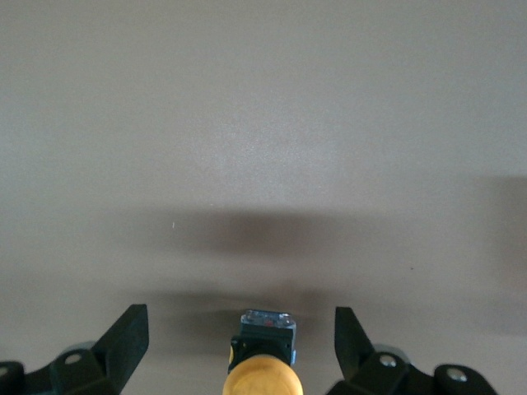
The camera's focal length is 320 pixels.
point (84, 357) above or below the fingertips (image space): Below.
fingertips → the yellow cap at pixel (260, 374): 0.029 metres.
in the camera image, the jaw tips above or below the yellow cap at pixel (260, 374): Above.
